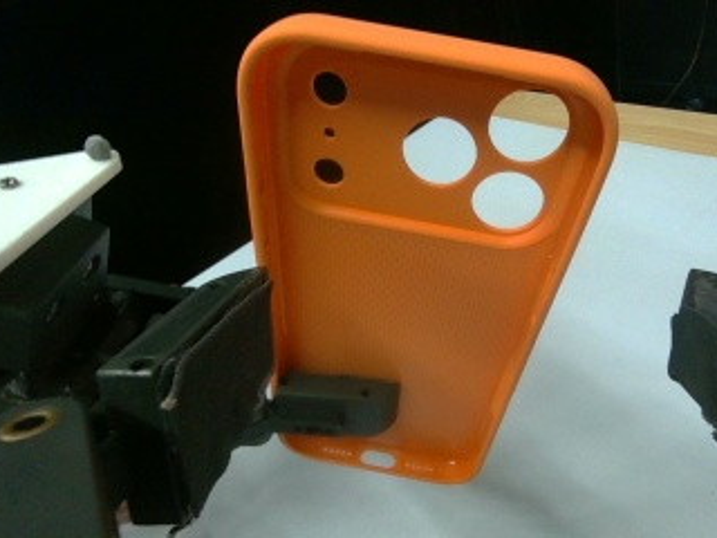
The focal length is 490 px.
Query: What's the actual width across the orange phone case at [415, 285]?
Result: 7.8 centimetres or so.
